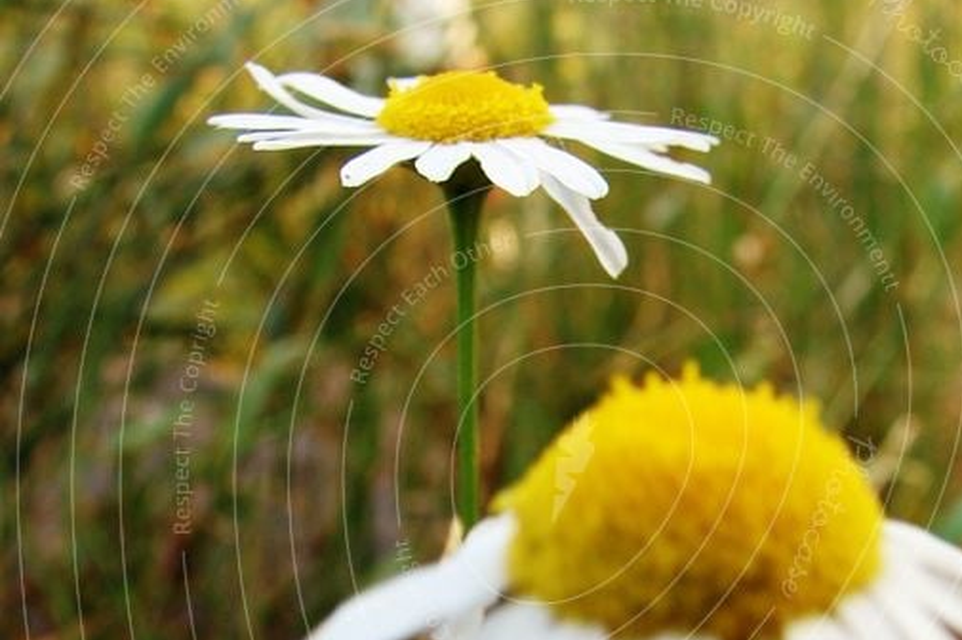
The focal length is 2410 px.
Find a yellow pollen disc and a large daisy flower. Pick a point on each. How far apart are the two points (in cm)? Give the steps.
Yellow pollen disc: pixel (692, 515), depth ~ 9.6 cm
Large daisy flower: pixel (671, 629), depth ~ 9.5 cm
Offset in the image plane ~ 0.5 cm
Depth offset = 9.6 - 9.5 = 0.1 cm
Straight-line distance = sqrt(offset in the image plane**2 + depth offset**2) = sqrt(0.5**2 + 0.1**2) = 0.5 cm
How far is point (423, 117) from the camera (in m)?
0.098
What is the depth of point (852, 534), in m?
0.099
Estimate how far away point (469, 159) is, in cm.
9.5
